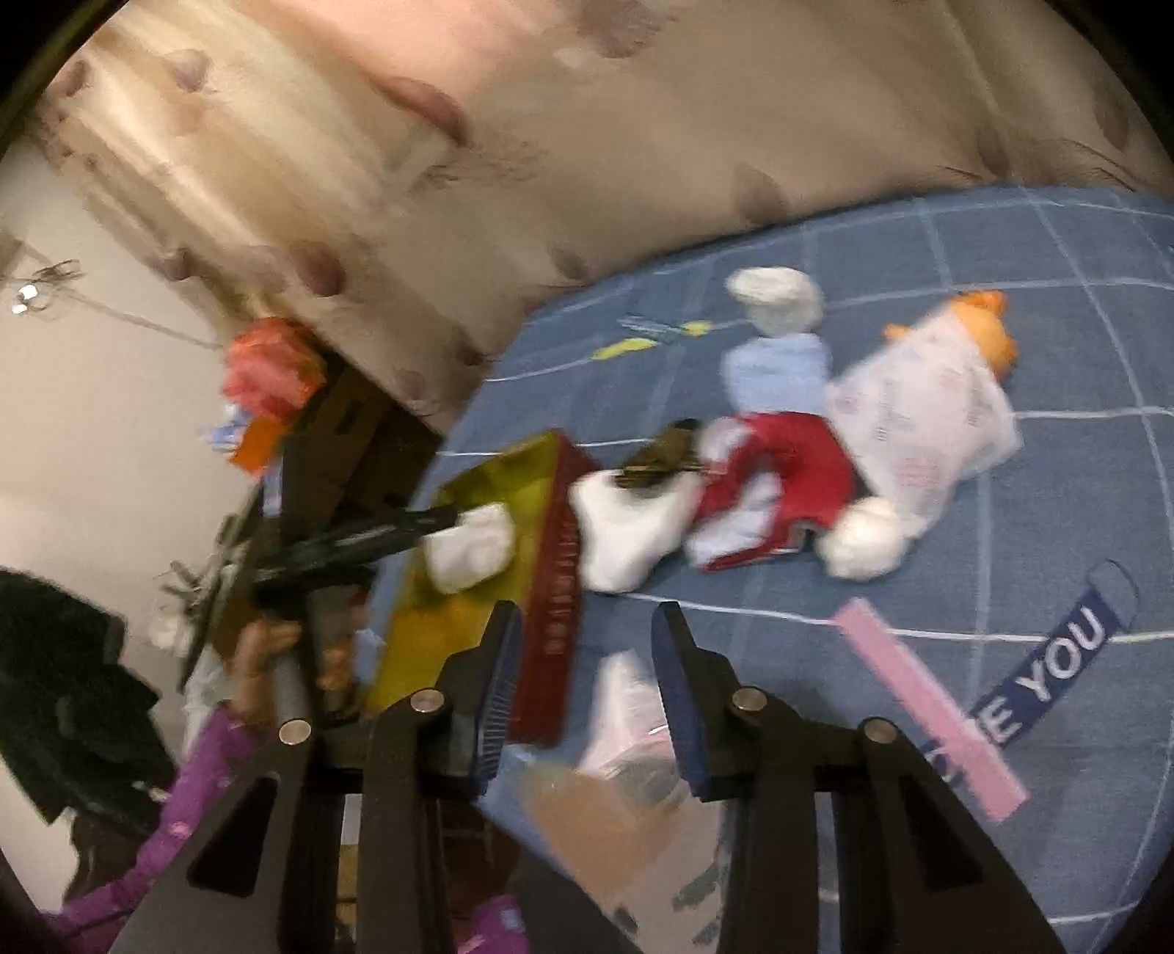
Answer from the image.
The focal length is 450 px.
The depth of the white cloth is 33.3 centimetres.
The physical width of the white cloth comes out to 5.0 centimetres.
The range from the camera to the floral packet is 16.5 centimetres.
